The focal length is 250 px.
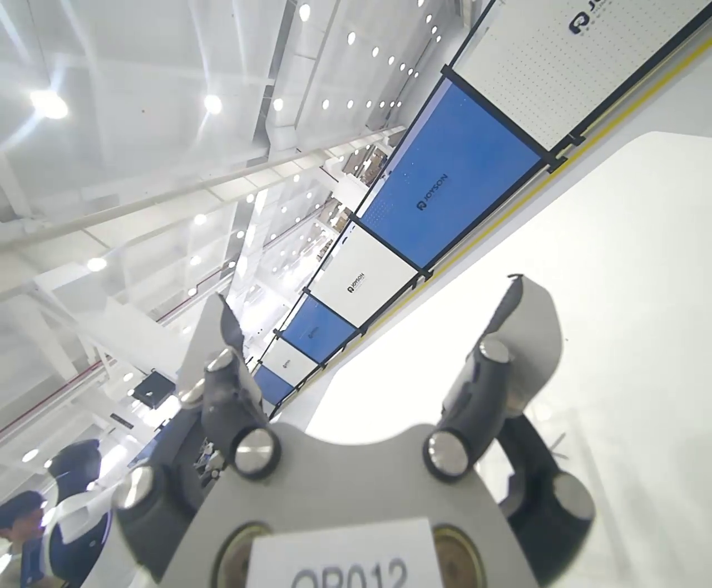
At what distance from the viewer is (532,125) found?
1.74 meters

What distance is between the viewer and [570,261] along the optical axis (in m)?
0.30

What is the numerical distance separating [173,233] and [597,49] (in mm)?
4849

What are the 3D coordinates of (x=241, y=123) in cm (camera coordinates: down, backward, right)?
(-249.1, -404.8, -213.1)

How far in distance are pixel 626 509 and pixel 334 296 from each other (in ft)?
10.75

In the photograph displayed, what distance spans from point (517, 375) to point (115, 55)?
4.20 metres

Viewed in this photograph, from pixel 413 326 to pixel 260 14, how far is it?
4825mm

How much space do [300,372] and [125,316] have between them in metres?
2.46

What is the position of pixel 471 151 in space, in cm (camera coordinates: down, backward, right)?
(-100.6, -199.4, 80.6)

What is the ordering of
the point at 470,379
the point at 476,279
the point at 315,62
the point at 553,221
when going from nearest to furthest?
the point at 470,379 < the point at 553,221 < the point at 476,279 < the point at 315,62

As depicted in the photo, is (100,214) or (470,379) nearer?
(470,379)

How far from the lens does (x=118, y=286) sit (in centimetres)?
348.0

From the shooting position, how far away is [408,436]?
2.46 inches

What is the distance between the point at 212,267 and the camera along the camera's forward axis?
4.87m

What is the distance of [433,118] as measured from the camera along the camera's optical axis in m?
1.96

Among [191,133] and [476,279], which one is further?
[191,133]

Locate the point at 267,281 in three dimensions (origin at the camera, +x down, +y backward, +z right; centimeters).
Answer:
(13.1, -576.5, -241.7)

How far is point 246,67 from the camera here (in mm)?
3601

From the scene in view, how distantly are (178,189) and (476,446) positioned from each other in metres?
4.91

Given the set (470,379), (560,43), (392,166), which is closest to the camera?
(470,379)

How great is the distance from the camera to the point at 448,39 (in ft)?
18.05

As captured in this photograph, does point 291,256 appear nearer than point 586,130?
No

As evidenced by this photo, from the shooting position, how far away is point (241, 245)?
528.6cm
